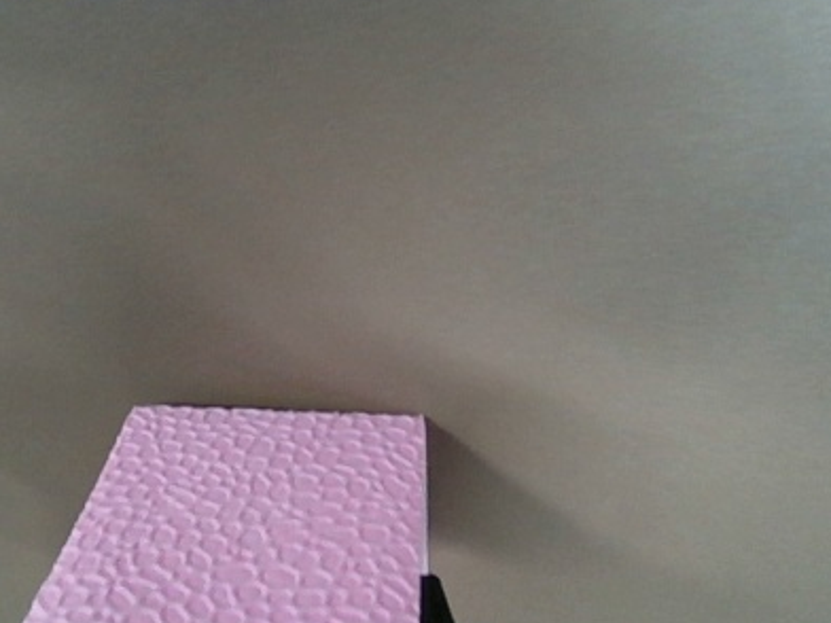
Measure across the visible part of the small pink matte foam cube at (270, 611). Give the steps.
Actual size ≈ 5.7 cm
Opposite edges: (30, 611), (418, 611)
Size in the image = 418 - 30 = 388 px
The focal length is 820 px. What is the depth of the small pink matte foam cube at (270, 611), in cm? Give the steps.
Distance from the camera = focal length · actual size / size in the image = 820 · 5.7 / 388 = 12.0 cm
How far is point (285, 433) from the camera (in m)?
0.16
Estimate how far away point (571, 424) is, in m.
0.15
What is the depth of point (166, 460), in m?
0.15
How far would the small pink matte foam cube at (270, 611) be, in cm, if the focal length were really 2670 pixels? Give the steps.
Distance from the camera = focal length · actual size / size in the image = 2670 · 5.7 / 388 = 39.2 cm
